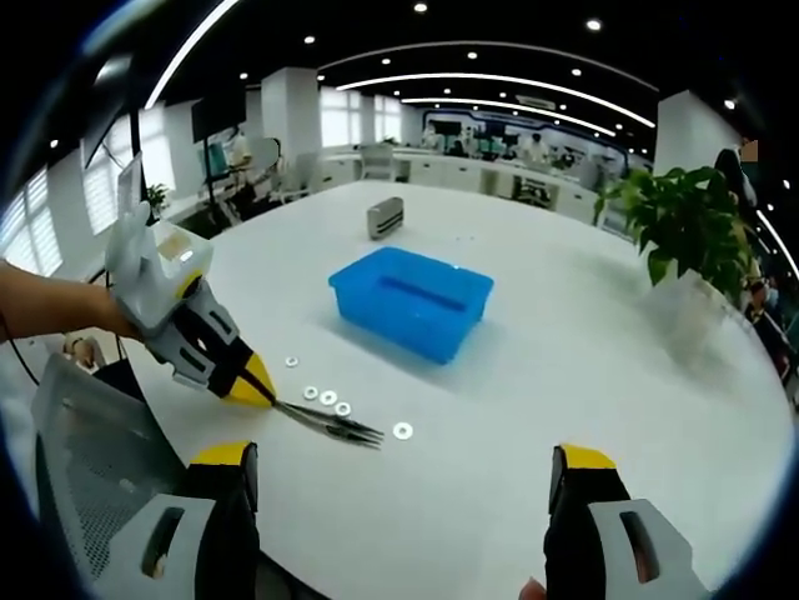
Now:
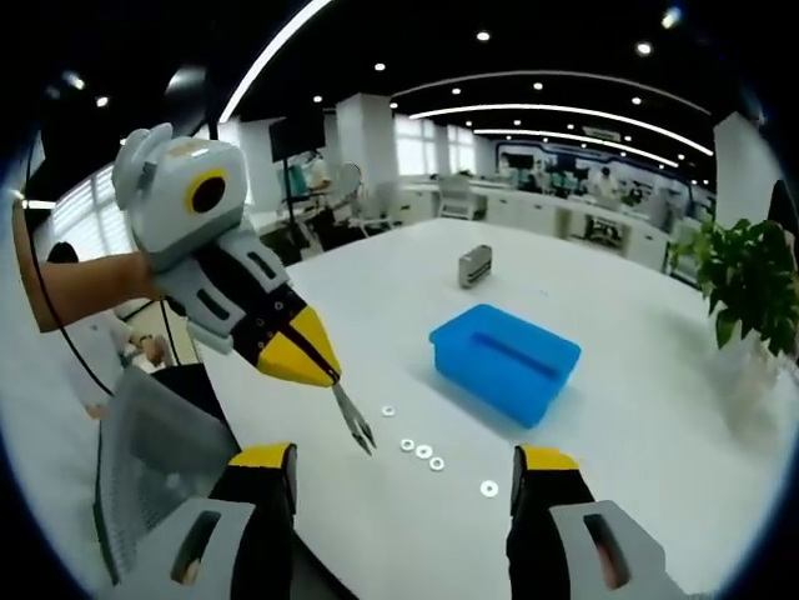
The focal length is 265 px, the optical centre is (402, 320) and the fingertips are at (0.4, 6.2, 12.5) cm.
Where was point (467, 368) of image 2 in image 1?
[372, 310]
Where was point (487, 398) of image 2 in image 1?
[394, 337]
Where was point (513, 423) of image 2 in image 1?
[426, 360]
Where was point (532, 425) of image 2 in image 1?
[446, 361]
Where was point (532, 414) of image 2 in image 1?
[445, 350]
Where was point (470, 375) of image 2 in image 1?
[374, 317]
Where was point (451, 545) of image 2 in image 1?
[368, 497]
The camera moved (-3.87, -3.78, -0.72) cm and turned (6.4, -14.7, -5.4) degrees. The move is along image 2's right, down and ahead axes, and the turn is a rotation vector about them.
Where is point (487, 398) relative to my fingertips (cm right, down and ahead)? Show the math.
Match in image 1: (394, 337)
Lens distortion: too large to triangulate
Depth by eye ≈ 28.9 cm
Right of the camera ≈ 9.9 cm
Down from the camera ≈ 9.1 cm
From the fingertips = (right, down, depth) - fingertips = (9.9, 9.1, 28.9) - (0.4, 6.2, 12.5) = (9.5, 2.9, 16.4) cm
Would the fingertips close on that exact spot? no
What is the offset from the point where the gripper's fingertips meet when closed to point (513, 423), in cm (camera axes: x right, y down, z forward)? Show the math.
Match in image 1: (426, 360)
Lens distortion: too large to triangulate
Depth by eye ≈ 26.2 cm
Right of the camera ≈ 12.4 cm
Down from the camera ≈ 11.5 cm
From the fingertips = (right, down, depth) - fingertips = (12.4, 11.5, 26.2) - (0.4, 6.2, 12.5) = (12.0, 5.3, 13.7) cm
Would the fingertips close on that exact spot? no
